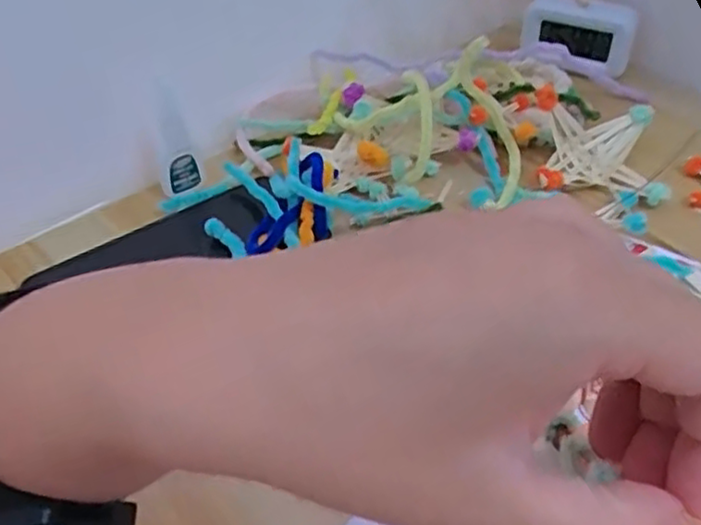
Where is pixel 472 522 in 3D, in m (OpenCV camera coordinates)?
(0.024, 0.052, 0.136)

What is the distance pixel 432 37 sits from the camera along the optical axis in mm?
614

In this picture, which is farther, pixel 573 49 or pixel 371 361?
pixel 573 49

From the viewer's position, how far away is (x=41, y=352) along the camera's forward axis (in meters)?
0.166

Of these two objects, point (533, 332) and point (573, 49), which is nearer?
point (533, 332)

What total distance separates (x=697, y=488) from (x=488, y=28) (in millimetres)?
551

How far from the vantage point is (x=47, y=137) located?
0.378m

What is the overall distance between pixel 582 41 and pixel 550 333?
1.565 ft

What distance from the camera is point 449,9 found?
1.971 ft

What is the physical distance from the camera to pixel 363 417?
130mm

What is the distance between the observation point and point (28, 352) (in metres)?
0.170

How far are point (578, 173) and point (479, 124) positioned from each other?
0.073 meters

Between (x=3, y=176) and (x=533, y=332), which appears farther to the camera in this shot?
(x=3, y=176)

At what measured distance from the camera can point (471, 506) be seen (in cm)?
13.6

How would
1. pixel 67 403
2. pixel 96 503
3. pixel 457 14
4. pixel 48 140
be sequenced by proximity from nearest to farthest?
pixel 67 403
pixel 96 503
pixel 48 140
pixel 457 14

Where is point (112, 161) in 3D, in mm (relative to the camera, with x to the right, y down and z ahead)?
(-149, -63, 429)

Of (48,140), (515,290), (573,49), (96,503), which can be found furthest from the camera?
(573,49)

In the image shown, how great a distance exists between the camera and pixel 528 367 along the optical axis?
0.129m

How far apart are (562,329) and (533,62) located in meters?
0.440

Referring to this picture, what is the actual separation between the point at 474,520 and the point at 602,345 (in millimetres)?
43

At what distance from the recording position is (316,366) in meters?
0.132

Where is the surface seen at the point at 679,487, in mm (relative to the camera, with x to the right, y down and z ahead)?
(74, 50, 154)

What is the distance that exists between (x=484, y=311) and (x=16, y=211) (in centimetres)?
39.3
